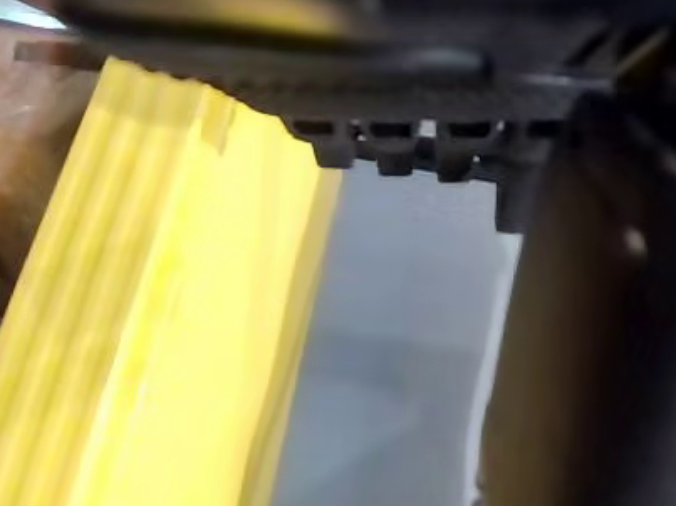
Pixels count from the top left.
Give me the range from the camera to point x=61, y=468. Measure in centimetres. No need to be exact.
around 20 cm

For my depth test, please say which of point x=326, y=156 and point x=510, y=453 is the farther object.
point x=326, y=156

which is nearer, point x=161, y=86 or point x=505, y=503
point x=505, y=503

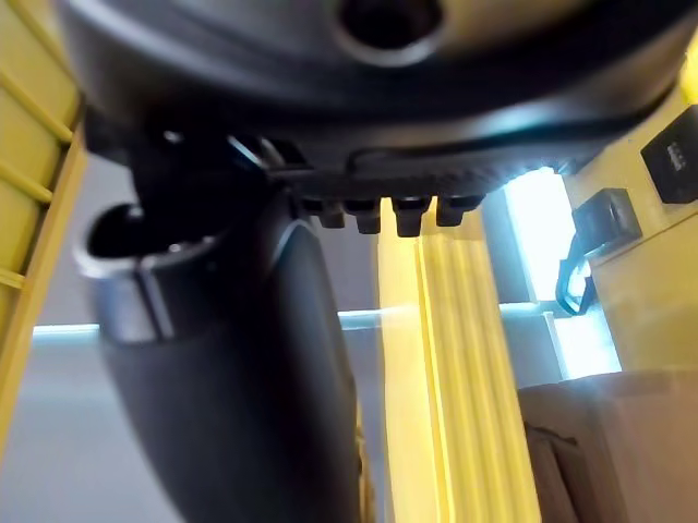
Give me the range from the camera to point x=242, y=159. Measure in centimetres. No need to be exact.
around 6 cm

For my depth test, please say which of point x=193, y=441 and point x=455, y=489 is the farther object.
point x=455, y=489

which is nearer, point x=404, y=453 or point x=494, y=438
point x=494, y=438

